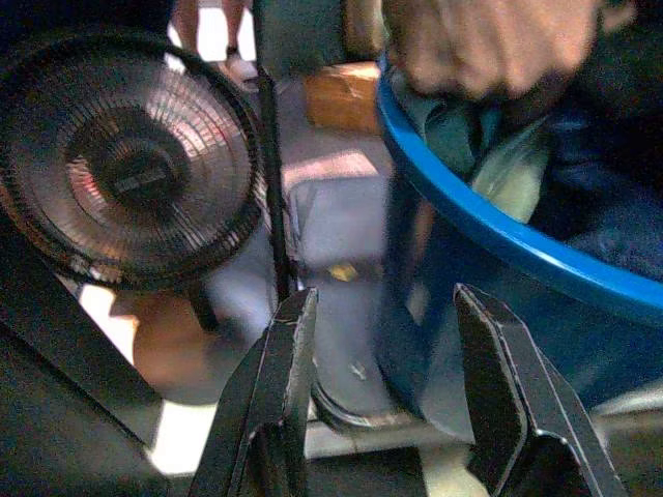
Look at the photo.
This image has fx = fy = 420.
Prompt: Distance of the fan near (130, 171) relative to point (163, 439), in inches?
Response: It's about 20.0 in.

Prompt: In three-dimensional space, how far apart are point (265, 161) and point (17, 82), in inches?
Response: That's roughly 11.0 in.

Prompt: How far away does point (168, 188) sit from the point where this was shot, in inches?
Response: 22.6 in, roughly.

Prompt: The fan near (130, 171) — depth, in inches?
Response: Looks like 21.5 in.

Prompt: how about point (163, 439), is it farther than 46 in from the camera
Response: No.

